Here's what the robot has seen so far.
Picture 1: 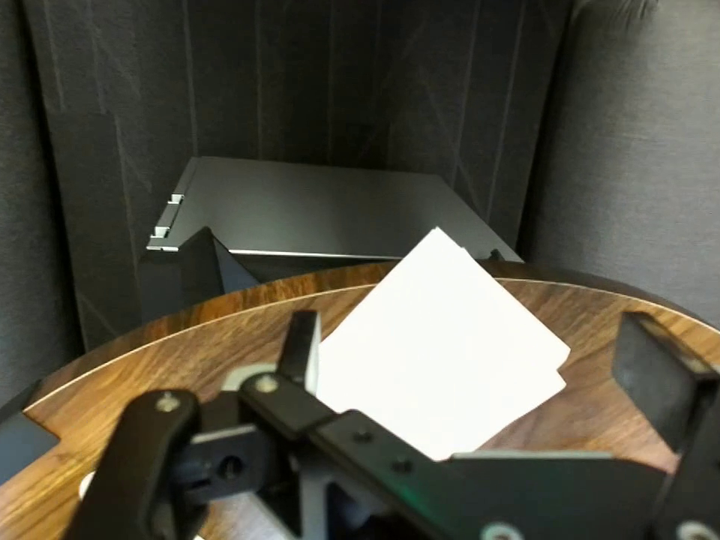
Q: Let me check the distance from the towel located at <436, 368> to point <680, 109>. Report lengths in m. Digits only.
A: 0.869
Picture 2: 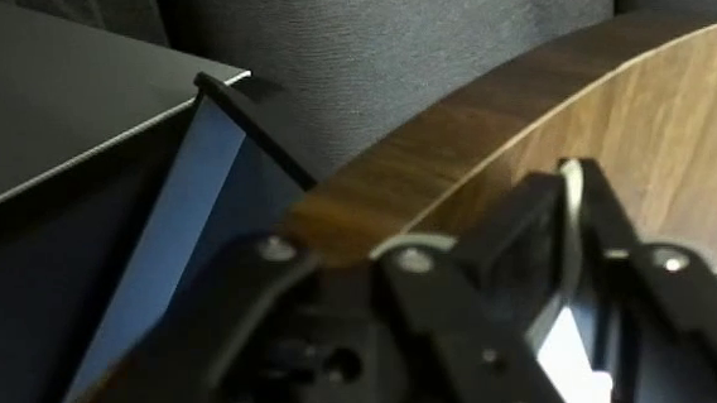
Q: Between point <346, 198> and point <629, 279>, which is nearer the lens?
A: point <629, 279>
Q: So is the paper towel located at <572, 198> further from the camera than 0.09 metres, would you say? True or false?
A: True
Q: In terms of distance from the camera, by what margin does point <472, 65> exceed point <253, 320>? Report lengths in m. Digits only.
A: 1.062
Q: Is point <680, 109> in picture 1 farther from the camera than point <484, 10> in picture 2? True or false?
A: False
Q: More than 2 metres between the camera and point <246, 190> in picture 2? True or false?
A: False
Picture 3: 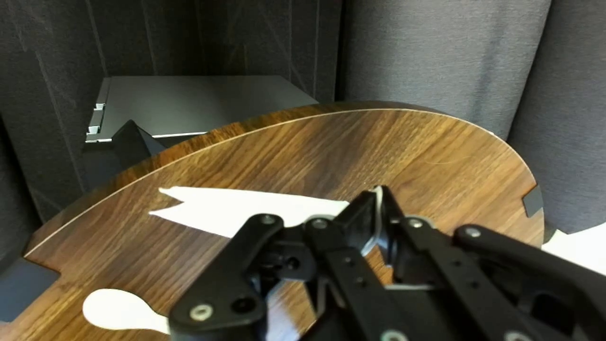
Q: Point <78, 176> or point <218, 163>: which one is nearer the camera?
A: point <218, 163>
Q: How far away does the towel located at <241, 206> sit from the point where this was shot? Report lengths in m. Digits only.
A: 0.271
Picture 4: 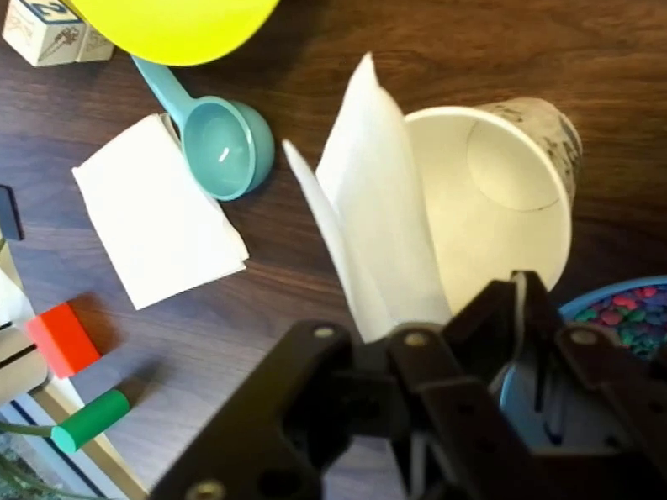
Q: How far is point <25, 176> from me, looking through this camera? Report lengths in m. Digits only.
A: 0.542
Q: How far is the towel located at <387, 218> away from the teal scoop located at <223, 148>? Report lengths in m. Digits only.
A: 0.243
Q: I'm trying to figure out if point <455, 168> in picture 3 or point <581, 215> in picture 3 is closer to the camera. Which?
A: point <455, 168> in picture 3
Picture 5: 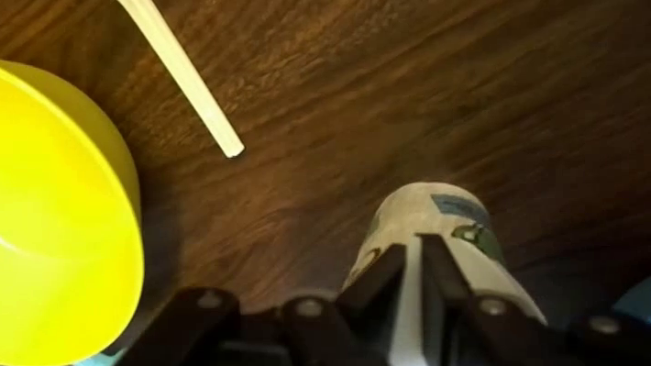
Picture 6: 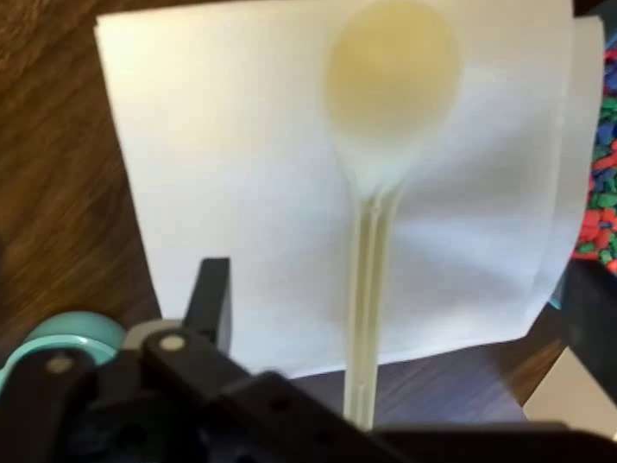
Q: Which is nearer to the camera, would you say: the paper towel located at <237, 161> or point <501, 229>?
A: paper towel located at <237, 161>
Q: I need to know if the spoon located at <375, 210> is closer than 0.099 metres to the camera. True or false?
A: False
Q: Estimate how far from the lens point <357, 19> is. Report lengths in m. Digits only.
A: 0.154
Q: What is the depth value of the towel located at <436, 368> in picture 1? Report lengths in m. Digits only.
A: 0.310
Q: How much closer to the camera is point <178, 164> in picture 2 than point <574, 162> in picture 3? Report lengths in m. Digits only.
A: 0.517
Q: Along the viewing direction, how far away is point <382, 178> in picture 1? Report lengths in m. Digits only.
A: 1.147
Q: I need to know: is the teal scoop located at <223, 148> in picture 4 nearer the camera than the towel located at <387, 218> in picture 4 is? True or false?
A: False
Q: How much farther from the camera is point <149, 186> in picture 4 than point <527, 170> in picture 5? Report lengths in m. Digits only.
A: 0.133
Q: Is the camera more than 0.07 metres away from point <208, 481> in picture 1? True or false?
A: True
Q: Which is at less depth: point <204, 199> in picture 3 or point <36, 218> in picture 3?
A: point <204, 199> in picture 3
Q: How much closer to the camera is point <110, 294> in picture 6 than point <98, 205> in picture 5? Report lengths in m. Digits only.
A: 0.051
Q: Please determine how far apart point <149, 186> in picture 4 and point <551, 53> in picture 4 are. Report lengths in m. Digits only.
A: 0.290
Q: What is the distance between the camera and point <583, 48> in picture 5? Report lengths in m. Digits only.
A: 0.292
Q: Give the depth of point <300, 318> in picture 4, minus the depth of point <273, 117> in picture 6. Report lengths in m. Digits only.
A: 0.289
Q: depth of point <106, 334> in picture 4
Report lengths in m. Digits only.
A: 0.572
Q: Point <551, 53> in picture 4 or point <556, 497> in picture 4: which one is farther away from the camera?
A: point <551, 53> in picture 4
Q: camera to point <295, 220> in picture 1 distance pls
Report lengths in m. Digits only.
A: 0.885
